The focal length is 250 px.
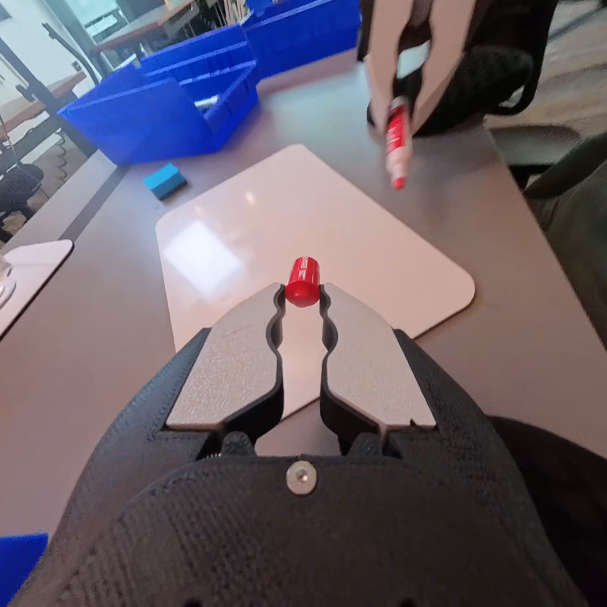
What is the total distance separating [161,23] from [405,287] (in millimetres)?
3522

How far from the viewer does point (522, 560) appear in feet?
0.134

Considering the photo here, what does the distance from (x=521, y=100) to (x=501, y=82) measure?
855mm

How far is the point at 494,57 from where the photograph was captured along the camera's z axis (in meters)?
0.308

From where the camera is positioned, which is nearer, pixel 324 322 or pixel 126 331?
pixel 324 322

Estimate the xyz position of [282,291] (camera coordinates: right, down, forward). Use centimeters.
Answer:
(-1.0, -0.6, 12.2)

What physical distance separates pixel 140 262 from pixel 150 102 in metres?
0.250

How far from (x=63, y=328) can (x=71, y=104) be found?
0.431 meters

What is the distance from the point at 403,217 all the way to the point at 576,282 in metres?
0.127

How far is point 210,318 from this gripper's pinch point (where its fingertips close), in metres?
0.124

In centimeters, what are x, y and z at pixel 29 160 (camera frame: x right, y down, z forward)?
(-313.4, -163.6, 291.3)

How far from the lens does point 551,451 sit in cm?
11.5

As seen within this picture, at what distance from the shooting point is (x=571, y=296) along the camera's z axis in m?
0.162

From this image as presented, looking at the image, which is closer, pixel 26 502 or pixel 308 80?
pixel 26 502

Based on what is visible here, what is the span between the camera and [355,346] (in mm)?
87

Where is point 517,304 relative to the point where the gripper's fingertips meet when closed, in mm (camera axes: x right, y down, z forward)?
(142, 9, 24)

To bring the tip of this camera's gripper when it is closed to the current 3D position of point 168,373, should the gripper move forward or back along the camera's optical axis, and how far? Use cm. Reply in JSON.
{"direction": "back", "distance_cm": 6.8}

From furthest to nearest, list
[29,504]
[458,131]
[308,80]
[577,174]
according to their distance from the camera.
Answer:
[308,80] → [458,131] → [577,174] → [29,504]

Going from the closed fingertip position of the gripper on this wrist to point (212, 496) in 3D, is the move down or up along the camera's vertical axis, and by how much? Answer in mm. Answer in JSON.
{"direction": "down", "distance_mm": 45}

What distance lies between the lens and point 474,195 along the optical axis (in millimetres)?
227

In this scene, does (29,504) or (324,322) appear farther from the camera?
(29,504)

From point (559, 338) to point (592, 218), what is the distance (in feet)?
0.267

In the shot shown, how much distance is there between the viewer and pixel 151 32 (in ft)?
7.982

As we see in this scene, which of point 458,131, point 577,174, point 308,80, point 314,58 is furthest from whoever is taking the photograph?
point 314,58

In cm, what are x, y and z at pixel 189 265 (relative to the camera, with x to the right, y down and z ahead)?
(-12.6, -4.2, 28.3)

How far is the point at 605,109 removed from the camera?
48.13 inches

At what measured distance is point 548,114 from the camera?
4.298 ft
